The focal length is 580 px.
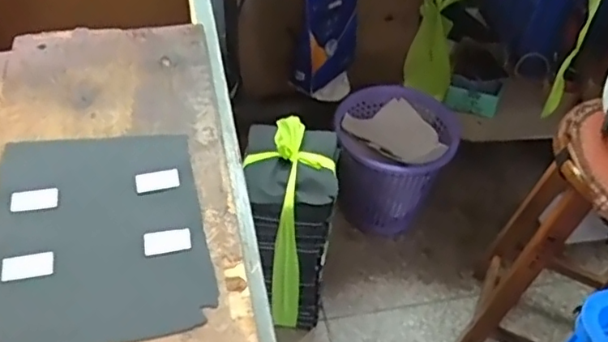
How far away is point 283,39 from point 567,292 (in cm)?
102.2

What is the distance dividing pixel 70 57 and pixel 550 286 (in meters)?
1.172

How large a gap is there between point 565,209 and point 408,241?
62.9cm

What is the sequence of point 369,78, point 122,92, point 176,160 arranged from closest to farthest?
point 176,160 < point 122,92 < point 369,78

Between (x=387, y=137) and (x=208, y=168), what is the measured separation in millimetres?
1025

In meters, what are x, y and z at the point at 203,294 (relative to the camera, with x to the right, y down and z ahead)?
(-0.077, 0.094, 0.444)

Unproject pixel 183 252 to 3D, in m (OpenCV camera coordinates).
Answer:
(-0.097, 0.065, 0.467)

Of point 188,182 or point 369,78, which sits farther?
point 369,78

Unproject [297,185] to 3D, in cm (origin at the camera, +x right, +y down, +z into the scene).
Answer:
(-1.1, 2.5, 102.5)

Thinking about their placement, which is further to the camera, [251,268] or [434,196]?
[434,196]

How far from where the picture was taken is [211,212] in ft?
1.648

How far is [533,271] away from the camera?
38.45 inches

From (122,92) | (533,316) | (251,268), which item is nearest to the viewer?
(251,268)

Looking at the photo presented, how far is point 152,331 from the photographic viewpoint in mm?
420

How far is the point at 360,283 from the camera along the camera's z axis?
1374 millimetres

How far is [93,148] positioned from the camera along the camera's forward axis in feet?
1.792

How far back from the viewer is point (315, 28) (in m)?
1.396

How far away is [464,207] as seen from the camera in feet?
5.168

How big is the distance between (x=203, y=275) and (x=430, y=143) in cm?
109.2

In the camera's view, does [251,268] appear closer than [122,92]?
Yes

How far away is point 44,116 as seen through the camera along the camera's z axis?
58.2cm

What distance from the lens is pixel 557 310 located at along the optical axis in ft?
4.345

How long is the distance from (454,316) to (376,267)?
210 mm
